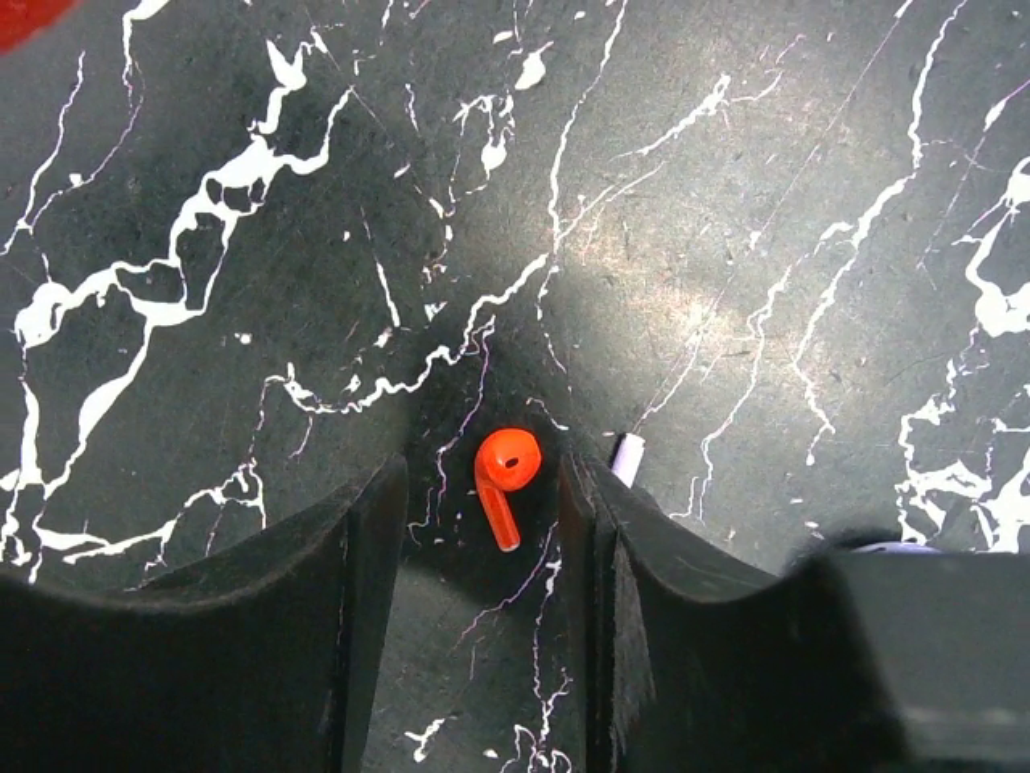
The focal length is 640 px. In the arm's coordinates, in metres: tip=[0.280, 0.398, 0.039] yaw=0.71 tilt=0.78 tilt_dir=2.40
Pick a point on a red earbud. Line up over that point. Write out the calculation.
Red earbud: at (504, 475)
Where the gripper would land: (488, 453)
Gap right in the picture: about 0.003 m
Gap up in the picture: about -0.005 m
Picture right, in the arm's axes = (cos(yaw), sin(yaw)) = (cos(0.71), sin(0.71)) = (0.758, 0.652)
Picture up, in the arm's axes = (-sin(yaw), cos(yaw)) = (-0.652, 0.758)
Move = gap right * picture right + gap up * picture up = 0.003 * (0.758, 0.652) + (-0.005) * (-0.652, 0.758) = (0.006, -0.002) m
New position = tip + move = (0.280, 0.398) + (0.006, -0.002) = (0.286, 0.396) m
Length of the move = sqrt(0.006^2 + (-0.002)^2) = 0.006 m
Lined up already (within 0.02 m)? 0.006 < 0.02, so yes
